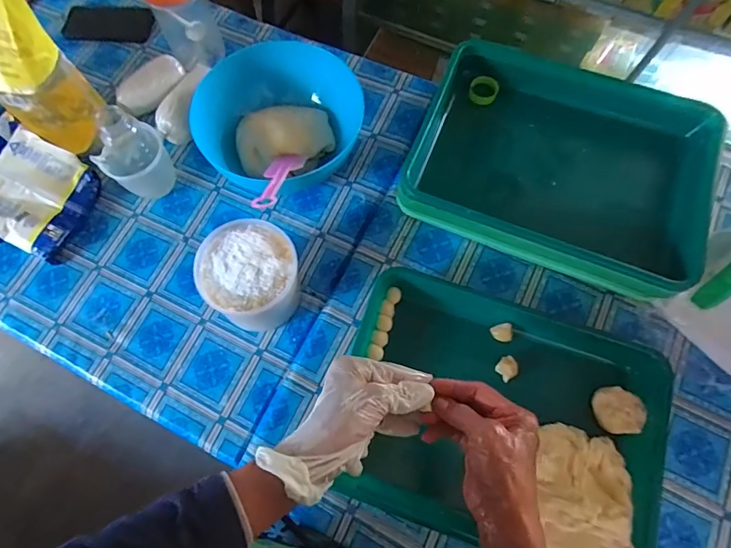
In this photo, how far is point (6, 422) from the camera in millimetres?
1171

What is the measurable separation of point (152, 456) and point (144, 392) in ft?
2.322

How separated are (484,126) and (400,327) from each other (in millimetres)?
309

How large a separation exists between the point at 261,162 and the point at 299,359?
302 millimetres

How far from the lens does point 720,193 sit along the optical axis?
2.125ft

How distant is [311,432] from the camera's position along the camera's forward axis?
0.339 m

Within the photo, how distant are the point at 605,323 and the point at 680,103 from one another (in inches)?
12.12

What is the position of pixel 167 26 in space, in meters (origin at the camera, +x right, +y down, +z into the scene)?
(-0.326, -0.406, 0.672)

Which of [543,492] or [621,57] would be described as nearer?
[543,492]

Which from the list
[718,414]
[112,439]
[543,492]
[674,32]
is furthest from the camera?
[112,439]

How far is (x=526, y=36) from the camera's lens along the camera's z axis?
4.116ft

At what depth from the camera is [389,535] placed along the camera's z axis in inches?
19.11

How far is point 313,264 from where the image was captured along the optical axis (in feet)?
2.057

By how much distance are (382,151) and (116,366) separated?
51.1 cm

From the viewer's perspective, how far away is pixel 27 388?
1.179m

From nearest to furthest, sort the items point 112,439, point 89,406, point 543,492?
point 543,492 → point 112,439 → point 89,406

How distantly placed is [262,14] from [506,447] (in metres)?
1.502

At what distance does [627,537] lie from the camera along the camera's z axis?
1.543 feet

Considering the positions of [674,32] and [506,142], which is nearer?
[506,142]

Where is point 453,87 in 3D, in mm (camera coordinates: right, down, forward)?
(124, -268, 620)

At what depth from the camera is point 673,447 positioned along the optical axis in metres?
0.536

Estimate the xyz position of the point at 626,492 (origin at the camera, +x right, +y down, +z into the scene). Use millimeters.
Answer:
(278, 235, 481)
